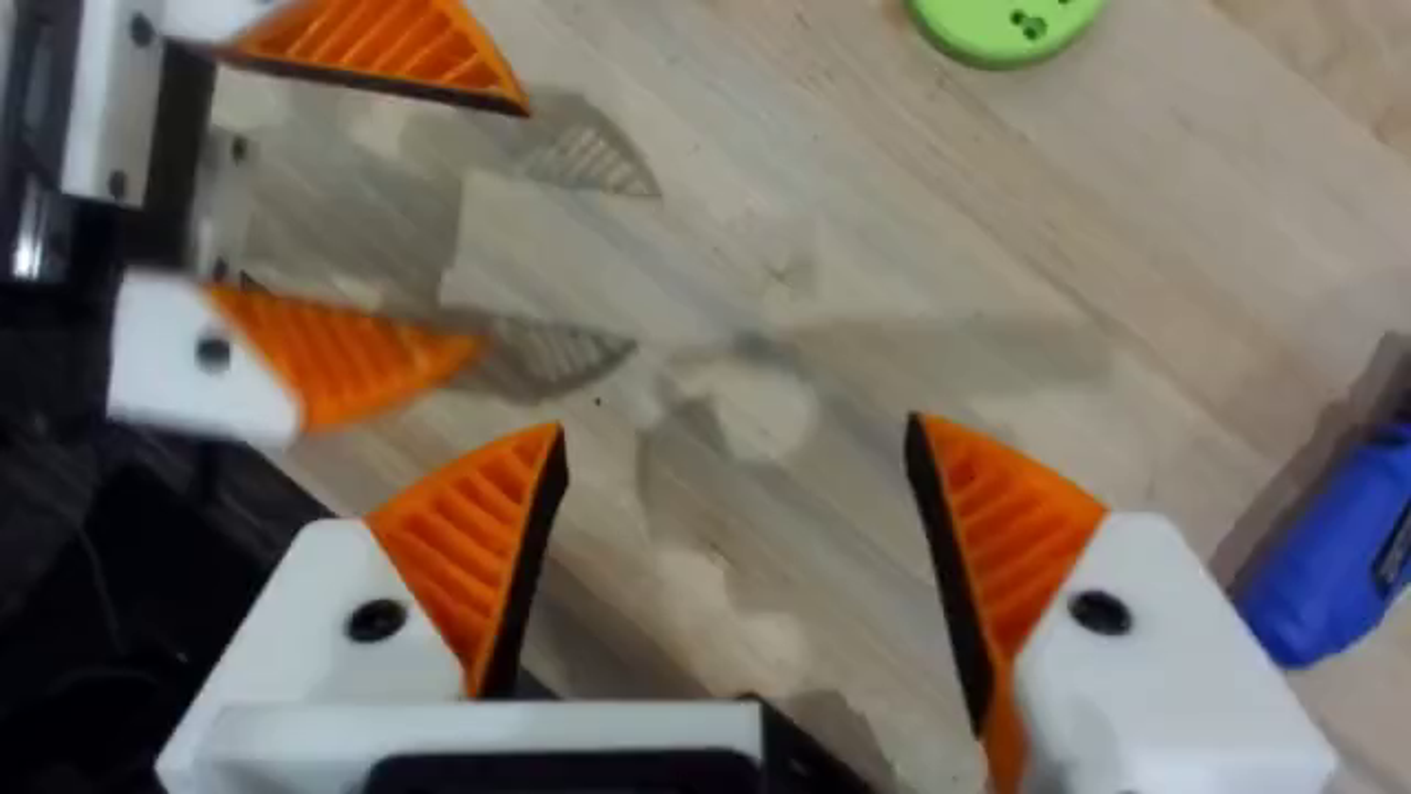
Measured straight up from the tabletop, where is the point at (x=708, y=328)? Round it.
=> 0 cm
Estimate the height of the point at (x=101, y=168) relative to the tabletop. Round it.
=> 20 cm
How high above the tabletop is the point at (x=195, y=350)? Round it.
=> 19 cm
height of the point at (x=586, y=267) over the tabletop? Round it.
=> 0 cm
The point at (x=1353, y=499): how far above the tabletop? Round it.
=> 3 cm
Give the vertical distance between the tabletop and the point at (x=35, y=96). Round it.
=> 20 cm
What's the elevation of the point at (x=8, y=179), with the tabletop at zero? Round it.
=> 20 cm
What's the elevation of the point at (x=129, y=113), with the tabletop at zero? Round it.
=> 19 cm
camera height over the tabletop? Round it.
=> 39 cm
